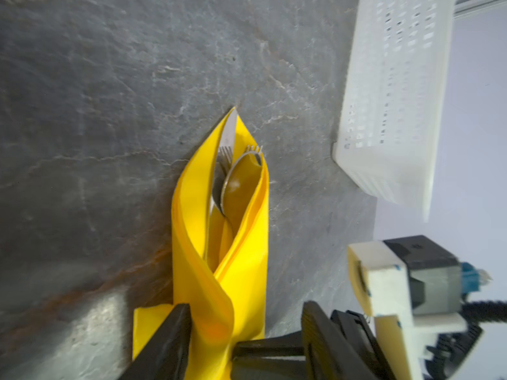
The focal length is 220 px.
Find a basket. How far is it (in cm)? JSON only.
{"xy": [399, 84], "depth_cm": 24.1}
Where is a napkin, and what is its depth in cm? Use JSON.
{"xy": [230, 269], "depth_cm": 14.1}
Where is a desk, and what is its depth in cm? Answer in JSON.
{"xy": [61, 135], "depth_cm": 8.4}
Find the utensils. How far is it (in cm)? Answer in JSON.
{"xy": [232, 182], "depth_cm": 15.0}
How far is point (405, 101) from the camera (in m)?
0.23
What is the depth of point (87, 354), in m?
0.10
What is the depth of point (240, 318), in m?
0.16
